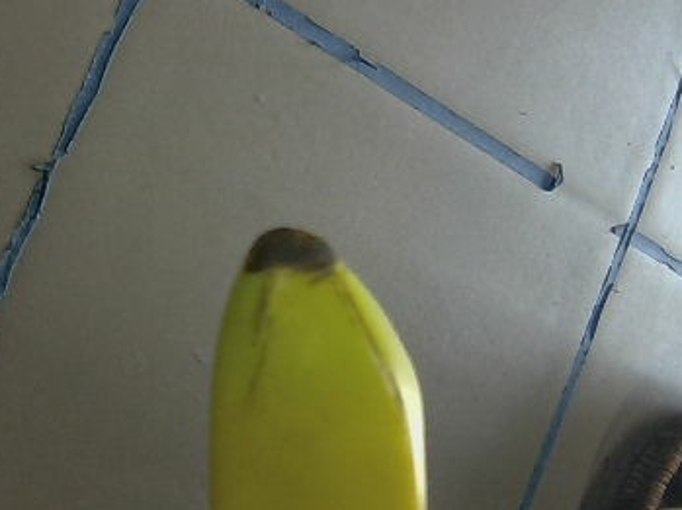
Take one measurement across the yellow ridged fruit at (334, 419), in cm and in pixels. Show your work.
Real span: about 3.2 cm
Opposite edges: (212, 419), (421, 419)
Span in pixels = 421 - 212 = 209 px
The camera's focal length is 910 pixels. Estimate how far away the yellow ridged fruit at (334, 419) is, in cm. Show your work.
Distance from the camera = focal length * real span / span in pixels = 910 * 3.2 / 209 = 13.9 cm
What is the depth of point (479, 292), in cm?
53.3
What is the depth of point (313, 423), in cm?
13.2
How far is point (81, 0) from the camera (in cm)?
37.2
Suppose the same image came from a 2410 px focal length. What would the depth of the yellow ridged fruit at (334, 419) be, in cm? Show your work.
Distance from the camera = focal length * real span / span in pixels = 2410 * 3.2 / 209 = 36.9 cm
